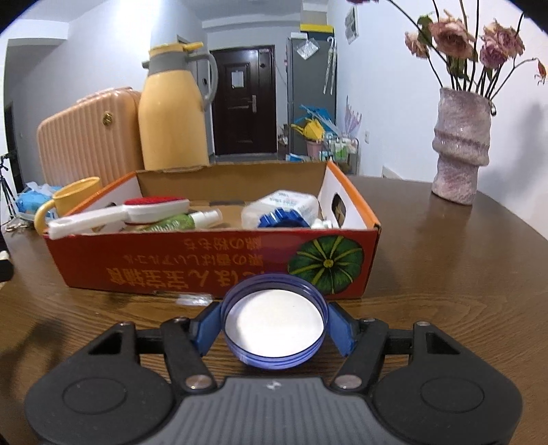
**Can you see whether the spot at 117,97 or the spot at 199,364 is farther from the camera?**
The spot at 117,97

**please estimate depth for the spot at 135,121**
41.6 centimetres

**Tell me the distance from the viewpoint to the spot at 329,239.**
17.9 centimetres

**how far away is the spot at 415,137 from the camera in this shot**
96.4 centimetres

**How far is the spot at 211,203 from where the picture was taken?**
40.4 centimetres

**Tell me the distance from the viewpoint to the spot at 419,274.**
24.1 centimetres

**The spot at 419,274 is how far from the spot at 329,239?**
13.6 centimetres

**Can you estimate how far the spot at 415,137 is from the spot at 211,203?**
103.2 centimetres

